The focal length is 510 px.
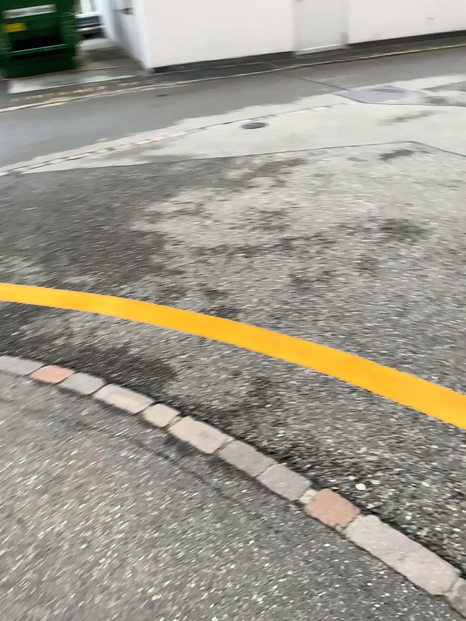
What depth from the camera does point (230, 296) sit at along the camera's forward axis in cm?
258

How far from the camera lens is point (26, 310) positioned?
8.73 feet

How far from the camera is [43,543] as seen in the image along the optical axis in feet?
4.72

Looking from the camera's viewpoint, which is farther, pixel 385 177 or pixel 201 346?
pixel 385 177

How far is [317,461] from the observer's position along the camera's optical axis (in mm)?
1620

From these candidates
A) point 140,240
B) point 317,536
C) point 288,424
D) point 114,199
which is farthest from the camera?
point 114,199

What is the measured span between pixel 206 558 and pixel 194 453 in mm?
372

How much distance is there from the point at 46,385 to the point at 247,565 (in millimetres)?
1135

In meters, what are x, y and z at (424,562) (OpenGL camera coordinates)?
(0.49, -0.66, -1.30)

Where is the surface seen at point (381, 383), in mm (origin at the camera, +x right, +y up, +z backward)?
(551, -294, -1895)

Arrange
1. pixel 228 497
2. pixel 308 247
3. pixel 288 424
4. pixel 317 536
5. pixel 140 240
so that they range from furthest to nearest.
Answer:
pixel 140 240, pixel 308 247, pixel 288 424, pixel 228 497, pixel 317 536

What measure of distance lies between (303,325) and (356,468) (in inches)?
32.1

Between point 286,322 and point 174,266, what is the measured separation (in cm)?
89

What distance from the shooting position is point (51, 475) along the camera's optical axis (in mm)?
1651

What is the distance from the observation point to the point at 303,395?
190 centimetres

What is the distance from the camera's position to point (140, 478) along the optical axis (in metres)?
1.60

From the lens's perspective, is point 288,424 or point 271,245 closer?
point 288,424

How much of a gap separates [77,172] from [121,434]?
3.72 m

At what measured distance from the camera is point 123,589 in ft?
4.26

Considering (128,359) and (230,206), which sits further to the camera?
(230,206)

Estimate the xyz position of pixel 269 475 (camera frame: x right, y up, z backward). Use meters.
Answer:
(0.11, -0.52, -1.57)

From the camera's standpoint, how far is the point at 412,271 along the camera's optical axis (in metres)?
2.61

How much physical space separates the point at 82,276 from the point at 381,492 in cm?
207
